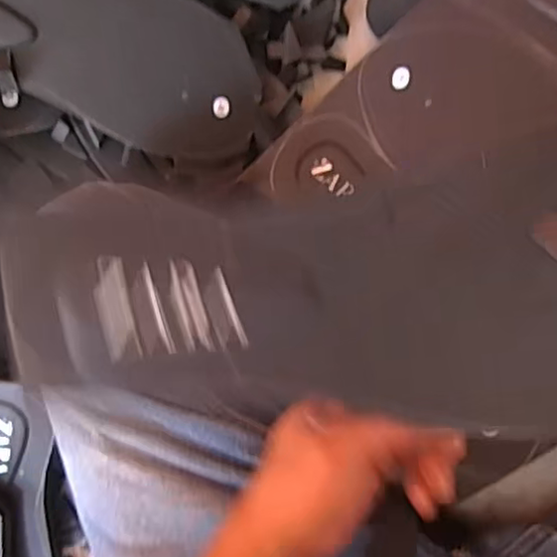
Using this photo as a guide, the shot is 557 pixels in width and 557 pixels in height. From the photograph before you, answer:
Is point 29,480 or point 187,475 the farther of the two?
point 29,480

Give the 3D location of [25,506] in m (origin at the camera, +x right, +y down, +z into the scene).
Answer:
(-0.189, 0.170, 0.477)

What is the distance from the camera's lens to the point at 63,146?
1.502 feet

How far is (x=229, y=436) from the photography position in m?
0.37

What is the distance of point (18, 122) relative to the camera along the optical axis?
0.44 meters

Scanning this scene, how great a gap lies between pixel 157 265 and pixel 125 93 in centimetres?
25.2

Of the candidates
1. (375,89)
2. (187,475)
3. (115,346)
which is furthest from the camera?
(375,89)

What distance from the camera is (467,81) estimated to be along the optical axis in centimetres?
38.6

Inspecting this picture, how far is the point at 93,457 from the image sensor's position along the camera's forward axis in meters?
0.38

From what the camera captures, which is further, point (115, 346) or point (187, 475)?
point (187, 475)

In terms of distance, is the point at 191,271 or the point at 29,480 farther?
the point at 29,480

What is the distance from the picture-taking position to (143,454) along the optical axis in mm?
371

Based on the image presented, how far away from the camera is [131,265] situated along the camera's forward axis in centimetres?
20.7

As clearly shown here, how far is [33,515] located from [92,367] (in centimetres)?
33.8

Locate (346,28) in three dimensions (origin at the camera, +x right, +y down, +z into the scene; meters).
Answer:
(0.049, -0.184, 0.468)

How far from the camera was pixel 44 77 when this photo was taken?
41.2 centimetres

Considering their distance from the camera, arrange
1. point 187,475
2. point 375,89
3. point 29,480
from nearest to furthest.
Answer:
point 187,475, point 375,89, point 29,480

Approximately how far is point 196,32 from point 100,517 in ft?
1.02

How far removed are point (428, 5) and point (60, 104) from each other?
24.4cm

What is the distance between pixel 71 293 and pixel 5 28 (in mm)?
272

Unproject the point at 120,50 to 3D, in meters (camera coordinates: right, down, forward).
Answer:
(-0.103, -0.148, 0.415)

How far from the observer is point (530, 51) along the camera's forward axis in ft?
1.22

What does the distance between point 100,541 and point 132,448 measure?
0.07 metres
